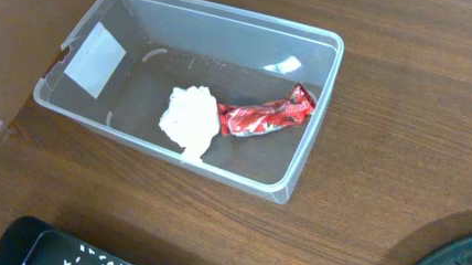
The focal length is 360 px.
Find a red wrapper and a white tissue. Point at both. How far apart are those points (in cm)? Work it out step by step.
Red wrapper: at (260, 118), depth ~ 42.9 cm
White tissue: at (190, 124), depth ~ 44.3 cm
Gap in the image plane ~ 8.8 cm
Depth gap = 44.3 - 42.9 = 1.4 cm
Total distance = sqrt(gap in the image plane**2 + depth gap**2) = sqrt(8.8**2 + 1.4**2) = 8.9 cm
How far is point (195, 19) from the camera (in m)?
0.45
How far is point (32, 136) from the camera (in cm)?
50.2
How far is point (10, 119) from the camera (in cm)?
51.8
